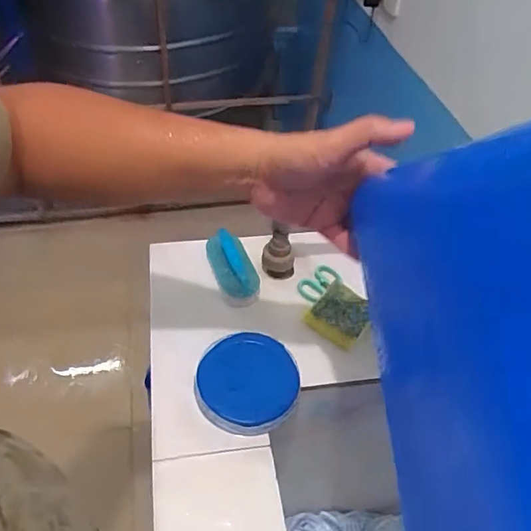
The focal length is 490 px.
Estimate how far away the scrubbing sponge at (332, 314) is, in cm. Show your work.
Edge pixels: (317, 300), (361, 334)
True span across the view ≈ 7.2 cm
Span in the image = √((361 - 317)² + (334 - 300)²) = 56 px
Depth = focal length · true span / span in the image = 490 · 7.2 / 56 = 63.0 cm
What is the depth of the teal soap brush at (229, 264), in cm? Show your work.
Edge pixels: (216, 231), (251, 298)
True span across the view ≈ 10.7 cm
Span in the image = √((251 - 216)² + (298 - 231)²) = 76 px
Depth = focal length · true span / span in the image = 490 · 10.7 / 76 = 69.0 cm
